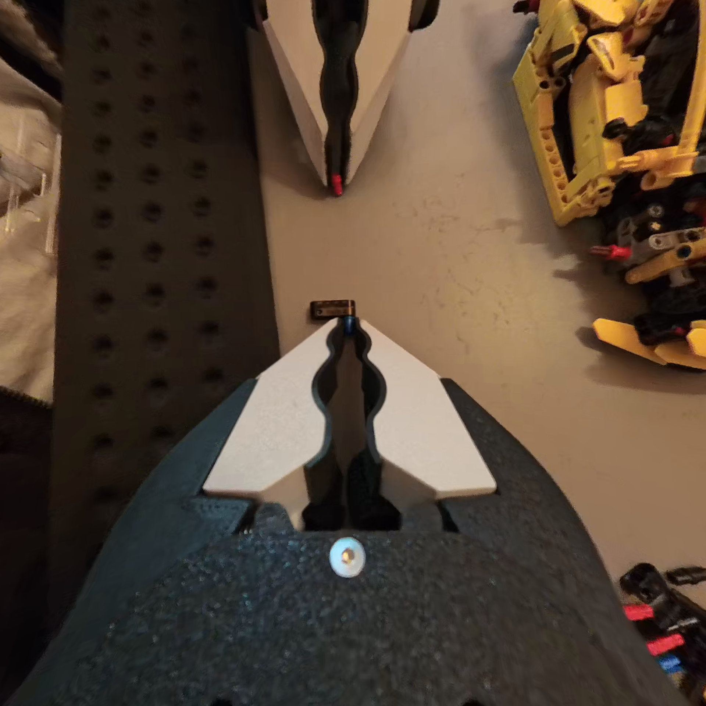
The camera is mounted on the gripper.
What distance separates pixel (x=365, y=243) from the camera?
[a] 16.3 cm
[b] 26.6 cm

a

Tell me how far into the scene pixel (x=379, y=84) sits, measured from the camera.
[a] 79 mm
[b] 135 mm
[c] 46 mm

b

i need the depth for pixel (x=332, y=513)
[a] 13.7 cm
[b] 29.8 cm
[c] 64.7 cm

a

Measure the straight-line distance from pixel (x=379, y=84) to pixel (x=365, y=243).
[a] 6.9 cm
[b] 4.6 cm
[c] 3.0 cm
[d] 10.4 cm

a

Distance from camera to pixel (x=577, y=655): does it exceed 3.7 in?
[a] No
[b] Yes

a

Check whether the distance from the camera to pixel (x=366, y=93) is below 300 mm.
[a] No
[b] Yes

b

